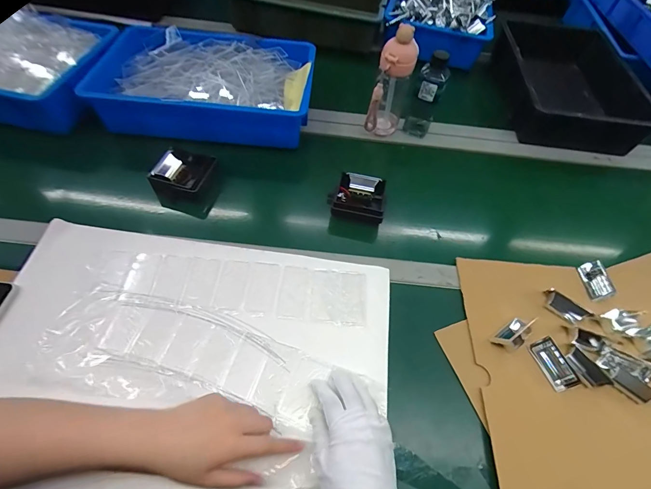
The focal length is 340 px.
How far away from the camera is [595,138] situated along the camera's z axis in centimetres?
75.1

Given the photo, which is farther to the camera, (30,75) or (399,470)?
(30,75)

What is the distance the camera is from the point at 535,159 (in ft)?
2.510

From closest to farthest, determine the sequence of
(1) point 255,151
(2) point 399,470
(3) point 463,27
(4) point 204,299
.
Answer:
(2) point 399,470
(4) point 204,299
(1) point 255,151
(3) point 463,27

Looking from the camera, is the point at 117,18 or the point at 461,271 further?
the point at 117,18

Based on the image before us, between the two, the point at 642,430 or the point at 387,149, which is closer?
the point at 642,430

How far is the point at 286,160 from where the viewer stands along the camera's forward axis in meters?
0.747

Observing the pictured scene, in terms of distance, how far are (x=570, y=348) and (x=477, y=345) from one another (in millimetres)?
129

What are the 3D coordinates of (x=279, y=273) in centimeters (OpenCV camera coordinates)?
(-7.3, 4.6, 53.3)

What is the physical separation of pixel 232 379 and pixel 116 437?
136 millimetres

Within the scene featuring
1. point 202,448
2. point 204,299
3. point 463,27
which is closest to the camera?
point 202,448

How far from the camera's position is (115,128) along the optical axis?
2.498 ft

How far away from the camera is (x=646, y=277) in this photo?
1.846 feet

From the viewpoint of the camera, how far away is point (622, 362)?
0.472 metres

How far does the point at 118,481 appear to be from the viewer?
37.1cm

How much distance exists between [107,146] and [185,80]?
0.834 feet

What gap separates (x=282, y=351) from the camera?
47.0 centimetres

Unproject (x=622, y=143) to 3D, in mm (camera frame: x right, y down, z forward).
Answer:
(666, -226, 757)

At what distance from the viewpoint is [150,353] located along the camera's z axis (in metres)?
0.462

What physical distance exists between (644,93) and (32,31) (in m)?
1.517

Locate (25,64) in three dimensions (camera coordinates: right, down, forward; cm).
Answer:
(-71.1, -42.6, 79.8)

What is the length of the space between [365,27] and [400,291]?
765 millimetres

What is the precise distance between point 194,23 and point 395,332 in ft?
4.741
